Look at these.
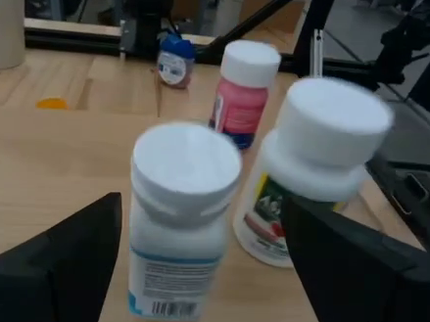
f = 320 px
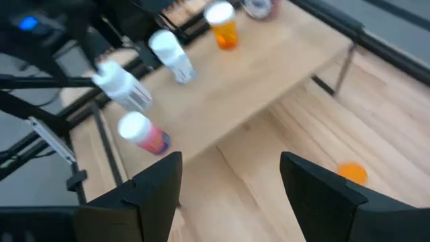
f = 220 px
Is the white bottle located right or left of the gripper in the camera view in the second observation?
Left.
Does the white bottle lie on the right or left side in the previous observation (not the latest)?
Right.
